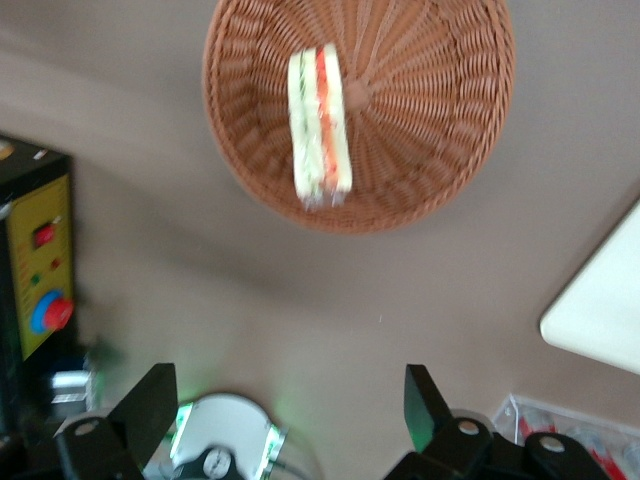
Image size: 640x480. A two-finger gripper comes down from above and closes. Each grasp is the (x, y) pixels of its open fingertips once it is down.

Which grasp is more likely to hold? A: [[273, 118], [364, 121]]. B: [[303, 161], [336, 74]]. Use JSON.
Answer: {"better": "A", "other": "finger_hits_object"}

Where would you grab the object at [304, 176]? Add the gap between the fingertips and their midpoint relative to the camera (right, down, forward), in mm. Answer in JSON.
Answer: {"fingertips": [[281, 131], [356, 119]], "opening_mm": 70, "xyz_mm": [-4, -111, 358]}

